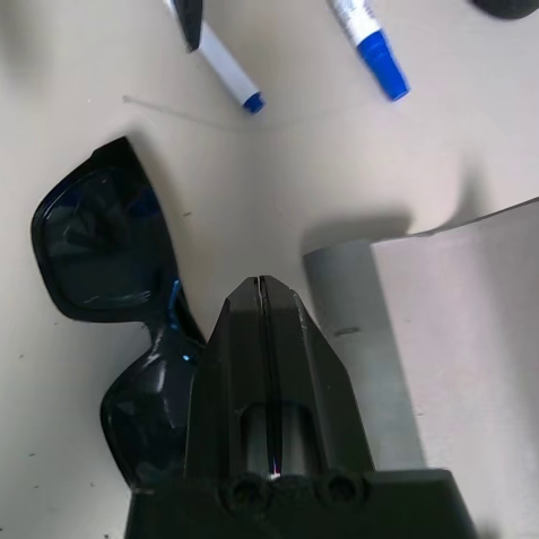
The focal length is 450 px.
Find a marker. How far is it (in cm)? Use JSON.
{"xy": [394, 85], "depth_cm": 20.8}
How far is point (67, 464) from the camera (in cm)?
16.2
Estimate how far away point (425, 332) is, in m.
0.20
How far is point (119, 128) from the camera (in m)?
0.18
